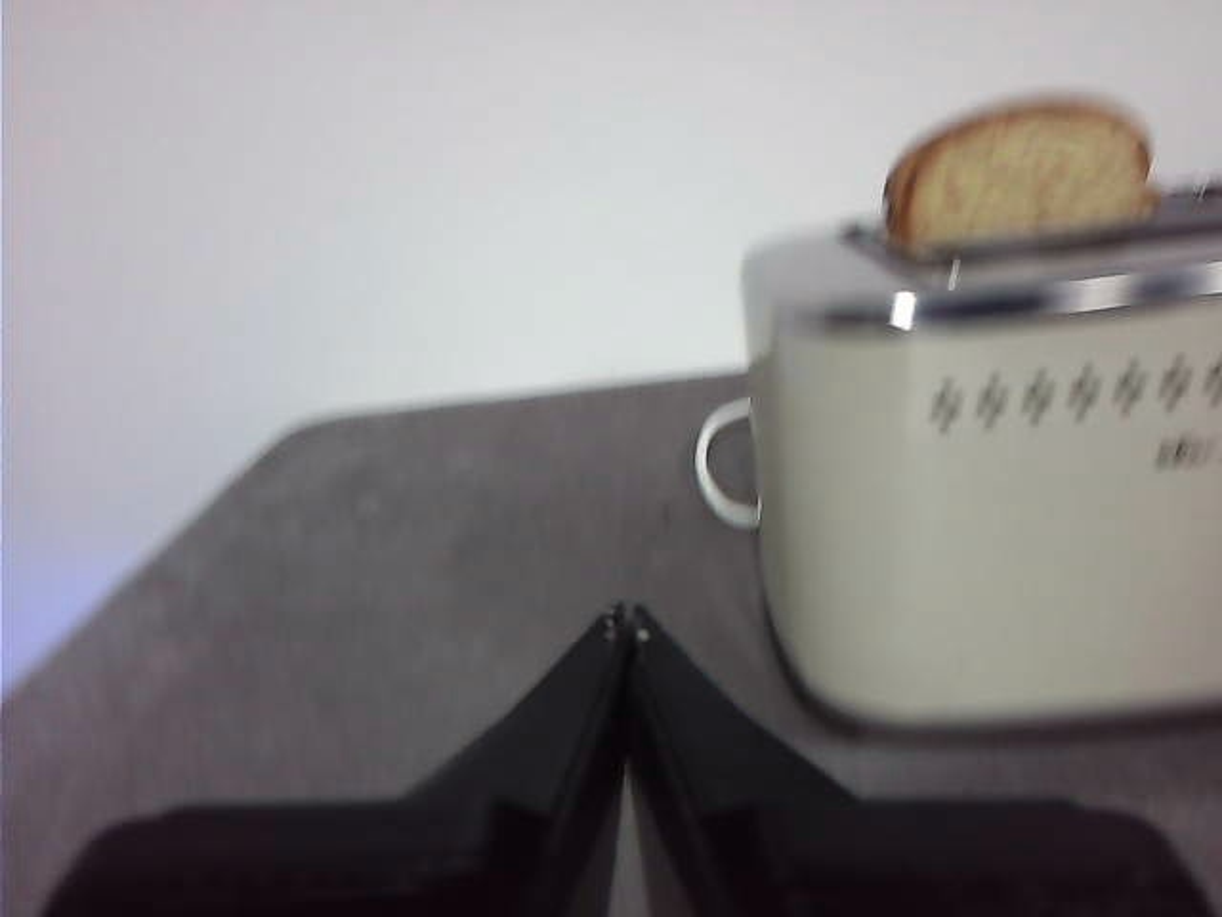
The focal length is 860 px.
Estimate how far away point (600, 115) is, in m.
0.725
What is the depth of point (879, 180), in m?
0.761
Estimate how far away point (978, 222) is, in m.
0.342
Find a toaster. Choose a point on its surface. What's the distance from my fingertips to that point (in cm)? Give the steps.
Where the fingertips would meet: at (624, 635), depth ~ 13.3 cm
Toaster: at (993, 518), depth ~ 28.7 cm
Ahead = object depth - fingertip depth = 28.7 - 13.3 = 15.4 cm
Right of the fingertips ~ 12.2 cm
Down from the fingertips ~ -0.8 cm
Distance = sqrt(ahead**2 + right**2 + down**2) = sqrt(15.4**2 + 12.2**2 + (-0.8)**2) = 19.7 cm
